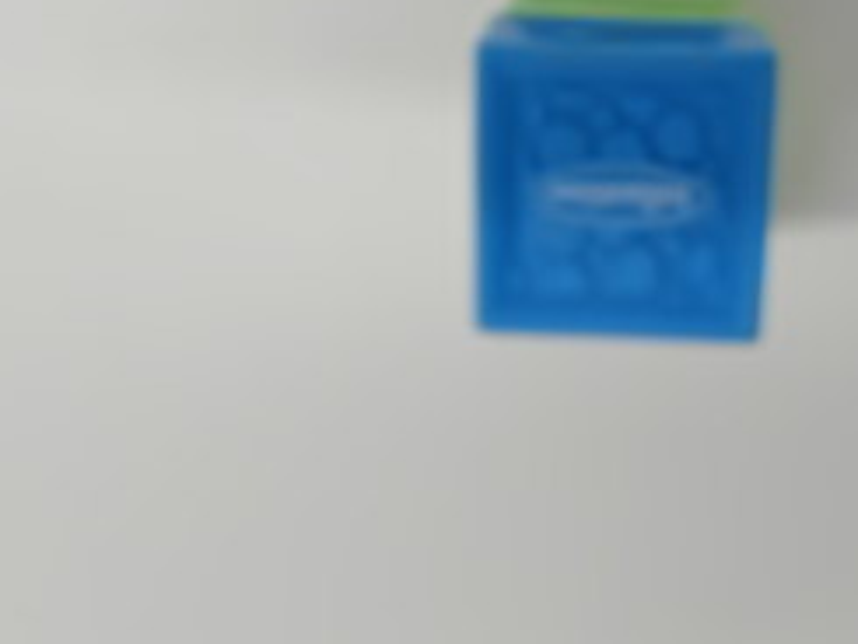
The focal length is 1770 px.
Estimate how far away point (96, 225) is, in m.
0.428
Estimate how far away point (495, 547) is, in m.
0.449
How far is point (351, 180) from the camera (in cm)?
42.3
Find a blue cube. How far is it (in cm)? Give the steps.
Location: (625, 131)
Endpoints: (481, 173), (768, 182)
Apparent size = sqrt((768 - 481)^2 + (182 - 173)^2) = 287 px
Real size ≈ 5.2 cm
Depth = focal length * real size / apparent size = 1770 * 5.2 / 287 = 32.1 cm
